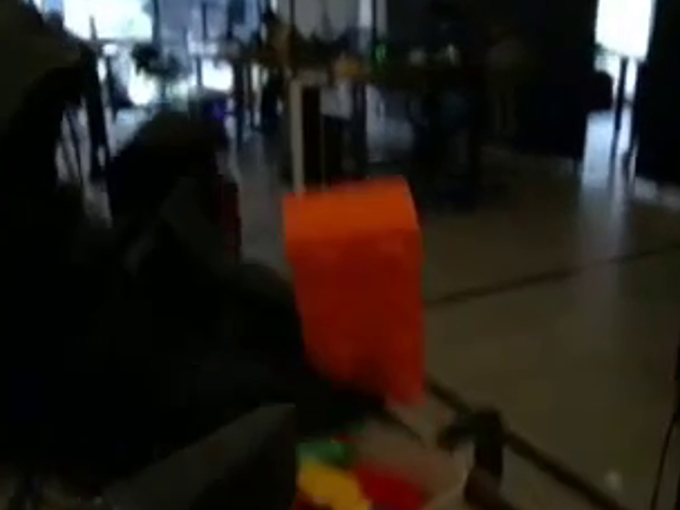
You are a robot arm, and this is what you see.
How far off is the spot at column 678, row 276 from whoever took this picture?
3.69 m.
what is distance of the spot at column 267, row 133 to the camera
5.22 m.
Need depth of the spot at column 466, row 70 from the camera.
5.02 m.
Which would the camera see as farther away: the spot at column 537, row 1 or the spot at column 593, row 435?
The spot at column 537, row 1.
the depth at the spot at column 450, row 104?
5.07 m.
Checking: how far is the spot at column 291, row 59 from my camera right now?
4.97 m.
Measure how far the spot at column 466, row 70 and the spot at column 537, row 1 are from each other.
0.78 m.
